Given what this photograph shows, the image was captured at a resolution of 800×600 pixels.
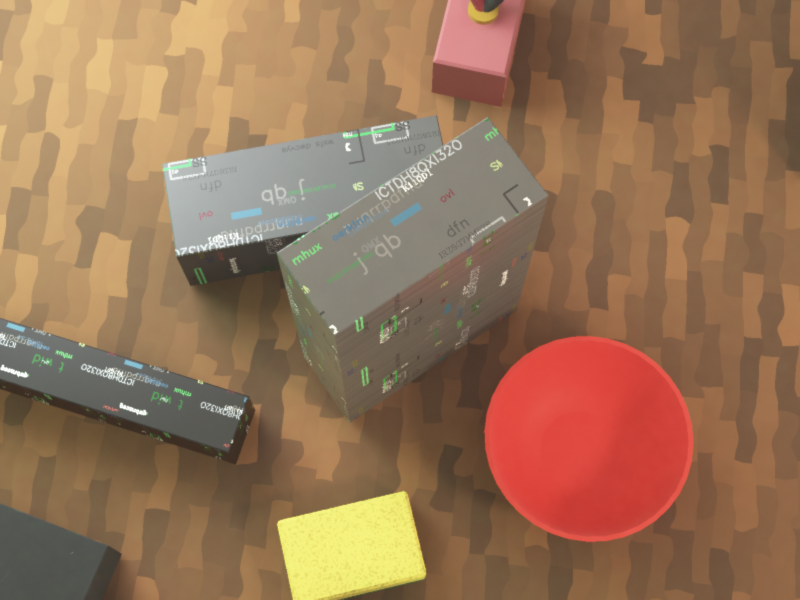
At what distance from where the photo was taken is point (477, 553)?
3.099 feet

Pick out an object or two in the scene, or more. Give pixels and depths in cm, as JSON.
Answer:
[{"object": "bowl", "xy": [588, 438], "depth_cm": 96.3}]

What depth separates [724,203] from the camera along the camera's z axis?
1.018 metres

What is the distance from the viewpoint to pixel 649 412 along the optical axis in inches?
37.50

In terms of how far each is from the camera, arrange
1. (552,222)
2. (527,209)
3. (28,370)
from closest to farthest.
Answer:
(527,209) < (28,370) < (552,222)

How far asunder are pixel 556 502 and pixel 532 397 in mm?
73

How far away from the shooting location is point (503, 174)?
0.780 meters

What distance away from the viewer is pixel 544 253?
1007 millimetres

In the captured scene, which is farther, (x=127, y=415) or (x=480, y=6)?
(x=480, y=6)

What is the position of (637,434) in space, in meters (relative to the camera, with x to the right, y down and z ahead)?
(0.163, 0.092, 0.959)

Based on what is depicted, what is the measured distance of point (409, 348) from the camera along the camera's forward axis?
2.913ft

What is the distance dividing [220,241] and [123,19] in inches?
9.08

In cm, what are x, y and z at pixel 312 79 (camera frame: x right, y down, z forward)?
(-6.6, -16.5, 104.7)

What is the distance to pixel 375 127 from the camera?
0.963 m

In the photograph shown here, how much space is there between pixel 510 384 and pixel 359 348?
0.164 metres

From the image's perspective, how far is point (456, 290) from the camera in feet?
2.735

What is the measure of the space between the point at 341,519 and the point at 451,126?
0.305m

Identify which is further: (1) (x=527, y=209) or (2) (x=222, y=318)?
(2) (x=222, y=318)
